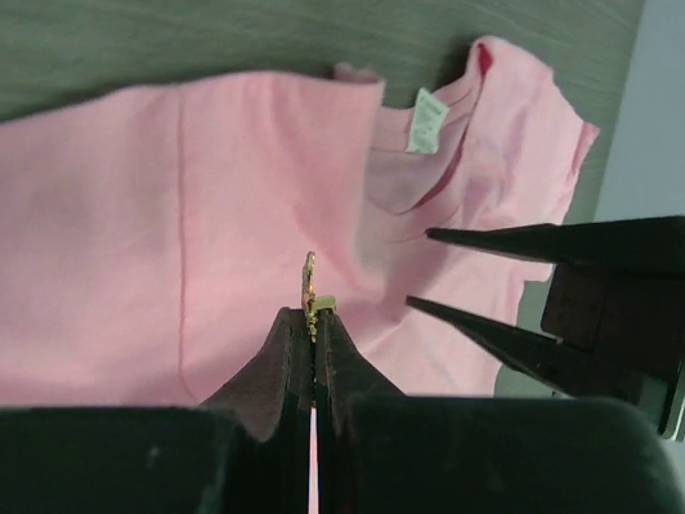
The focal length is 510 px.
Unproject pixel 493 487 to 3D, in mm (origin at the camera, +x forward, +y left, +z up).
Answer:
(31, -9, -14)

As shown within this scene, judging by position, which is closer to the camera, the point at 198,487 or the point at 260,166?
the point at 198,487

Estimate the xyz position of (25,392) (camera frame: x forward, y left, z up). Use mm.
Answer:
(170, 111, -47)

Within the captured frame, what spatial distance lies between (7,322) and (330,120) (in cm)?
15.6

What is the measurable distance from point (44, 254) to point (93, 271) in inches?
0.73

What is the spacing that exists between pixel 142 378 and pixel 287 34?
0.531 ft

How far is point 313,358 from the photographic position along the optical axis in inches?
4.06

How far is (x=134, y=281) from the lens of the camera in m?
0.193

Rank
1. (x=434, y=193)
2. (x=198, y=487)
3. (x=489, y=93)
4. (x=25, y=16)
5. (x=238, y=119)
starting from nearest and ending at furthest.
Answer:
(x=198, y=487) < (x=25, y=16) < (x=238, y=119) < (x=434, y=193) < (x=489, y=93)

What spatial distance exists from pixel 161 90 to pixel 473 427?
0.600 ft

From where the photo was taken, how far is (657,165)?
690mm

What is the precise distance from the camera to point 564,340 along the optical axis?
0.257m

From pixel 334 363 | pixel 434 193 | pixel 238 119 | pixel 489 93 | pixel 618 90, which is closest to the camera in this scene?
pixel 334 363

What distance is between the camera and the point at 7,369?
164 mm

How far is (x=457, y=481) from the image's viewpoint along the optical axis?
3.1 cm

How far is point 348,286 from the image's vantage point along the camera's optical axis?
0.297 m

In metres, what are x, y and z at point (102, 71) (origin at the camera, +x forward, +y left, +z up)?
(0.166, 0.081, 0.063)

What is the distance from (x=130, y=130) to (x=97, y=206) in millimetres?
30

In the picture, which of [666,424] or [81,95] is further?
[666,424]

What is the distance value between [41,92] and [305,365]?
126 mm

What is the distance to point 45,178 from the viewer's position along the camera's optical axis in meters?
0.160

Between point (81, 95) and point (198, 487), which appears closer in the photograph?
point (198, 487)

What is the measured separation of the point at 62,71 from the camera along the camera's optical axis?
15.7 cm
